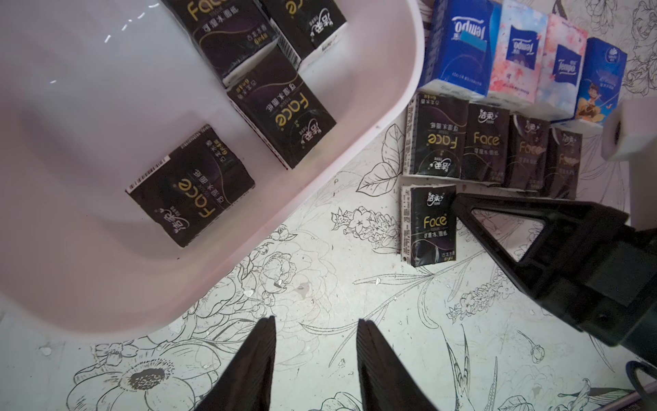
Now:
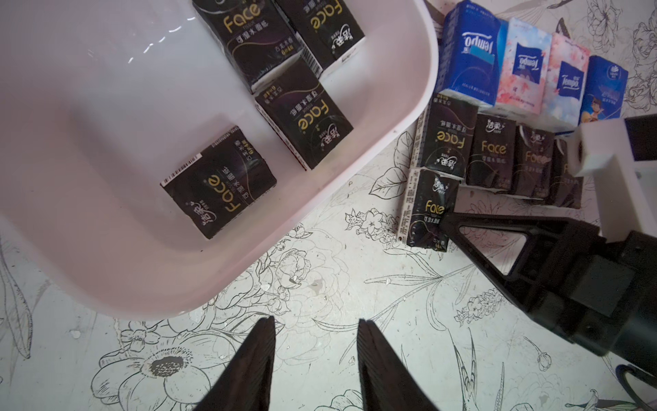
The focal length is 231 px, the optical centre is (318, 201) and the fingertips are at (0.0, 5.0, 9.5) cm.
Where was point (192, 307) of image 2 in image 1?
[170, 318]
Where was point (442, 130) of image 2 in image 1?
[433, 132]
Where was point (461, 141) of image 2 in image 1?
[454, 141]
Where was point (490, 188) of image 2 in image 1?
[482, 181]
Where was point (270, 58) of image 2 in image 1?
[242, 48]
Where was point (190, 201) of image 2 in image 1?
[159, 208]
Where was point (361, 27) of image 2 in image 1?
[342, 11]
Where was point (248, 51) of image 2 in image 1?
[217, 41]
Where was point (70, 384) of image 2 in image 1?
[43, 402]
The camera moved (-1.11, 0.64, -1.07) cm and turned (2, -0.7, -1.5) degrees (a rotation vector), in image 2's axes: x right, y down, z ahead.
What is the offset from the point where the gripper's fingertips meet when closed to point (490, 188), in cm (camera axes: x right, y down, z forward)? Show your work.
Match in image 1: (482, 181)
Lens distortion: small
Corrected for the turn = (482, 181) rotated by (-2, 0.7, 1.5) degrees = (486, 193)
Parallax in y = 193 - 188 = 5 px, too small to triangulate
Depth by eye ≈ 21.1 cm
Right of the camera = (x - centre x) × depth / focal length = (490 - 318) × 21.1 / 231 = 15.7 cm
Down from the camera = (y - centre y) × depth / focal length = (188 - 201) × 21.1 / 231 = -1.2 cm
From the fingertips = (right, down, depth) - fingertips = (15.7, -1.2, 21.1) - (0.0, 5.0, 9.5) = (15.7, -6.2, 11.6) cm
Is that point where the fingertips would close? no
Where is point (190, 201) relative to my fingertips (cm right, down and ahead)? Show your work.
Match in image 1: (159, 208)
Lens distortion: small
Corrected for the turn = (159, 208) rotated by (-2, 0.7, 1.5) degrees = (163, 212)
Parallax in x = 163 - 190 = -27 px
Pixels from centre = 163 - 318 = -155 px
Depth = (focal length × move right - pixels from centre × move ahead) / parallax = (231 × (-1.11) - (-155) × (-1.07)) / (-27) = (-256.41 - 165.85) / (-27) = -422.26 / (-27) = 15.6 cm
Right of the camera = (x - centre x) × depth / focal length = (190 - 318) × 15.6 / 231 = -8.6 cm
Down from the camera = (y - centre y) × depth / focal length = (201 - 201) × 15.6 / 231 = 0.0 cm
From the fingertips = (right, down, depth) - fingertips = (-8.6, 0.0, 15.6) - (0.0, 5.0, 9.5) = (-8.6, -5.0, 6.1) cm
Is that point where the fingertips would close? no
